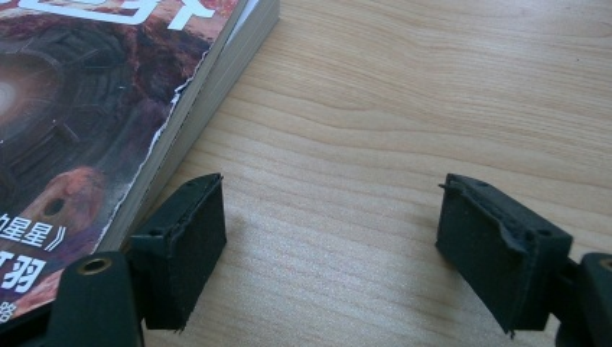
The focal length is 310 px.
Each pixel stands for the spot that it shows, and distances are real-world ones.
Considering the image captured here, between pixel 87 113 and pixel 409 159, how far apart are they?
0.110 m

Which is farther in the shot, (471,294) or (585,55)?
(585,55)

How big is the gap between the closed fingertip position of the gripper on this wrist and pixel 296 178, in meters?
0.013

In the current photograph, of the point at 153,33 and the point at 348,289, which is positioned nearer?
the point at 348,289

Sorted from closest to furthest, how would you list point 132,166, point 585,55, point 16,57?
point 132,166, point 16,57, point 585,55

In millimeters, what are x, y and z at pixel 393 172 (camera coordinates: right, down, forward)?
(33, 0, 116)

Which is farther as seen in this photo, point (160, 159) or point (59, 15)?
point (59, 15)

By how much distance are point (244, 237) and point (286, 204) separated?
0.059ft

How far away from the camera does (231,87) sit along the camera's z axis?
13.6cm

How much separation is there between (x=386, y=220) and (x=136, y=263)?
0.076m

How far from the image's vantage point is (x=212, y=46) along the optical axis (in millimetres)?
113

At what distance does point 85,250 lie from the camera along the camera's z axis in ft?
0.244

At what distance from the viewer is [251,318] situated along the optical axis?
0.302 ft

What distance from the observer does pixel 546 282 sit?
6.1cm

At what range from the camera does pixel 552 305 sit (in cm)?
6.2

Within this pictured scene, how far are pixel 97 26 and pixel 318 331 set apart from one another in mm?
135

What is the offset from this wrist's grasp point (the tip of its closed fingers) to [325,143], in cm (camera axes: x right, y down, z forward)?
(-0.1, -1.8, 1.0)

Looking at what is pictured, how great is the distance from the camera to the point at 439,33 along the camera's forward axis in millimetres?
155

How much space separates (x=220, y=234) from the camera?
0.313ft

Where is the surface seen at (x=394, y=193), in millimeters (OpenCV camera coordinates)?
(32, 7, 112)

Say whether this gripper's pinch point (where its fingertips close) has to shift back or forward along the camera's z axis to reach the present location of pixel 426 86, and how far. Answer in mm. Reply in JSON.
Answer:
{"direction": "forward", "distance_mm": 25}

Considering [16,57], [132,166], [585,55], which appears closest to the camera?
[132,166]

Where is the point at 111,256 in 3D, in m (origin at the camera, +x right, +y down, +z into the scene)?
(-0.038, 0.016, 0.061)

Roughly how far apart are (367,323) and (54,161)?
0.330 feet

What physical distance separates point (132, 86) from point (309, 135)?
64 millimetres

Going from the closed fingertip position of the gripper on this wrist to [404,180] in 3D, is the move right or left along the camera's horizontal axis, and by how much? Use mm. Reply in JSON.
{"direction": "right", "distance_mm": 27}

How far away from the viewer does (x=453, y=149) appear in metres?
0.121
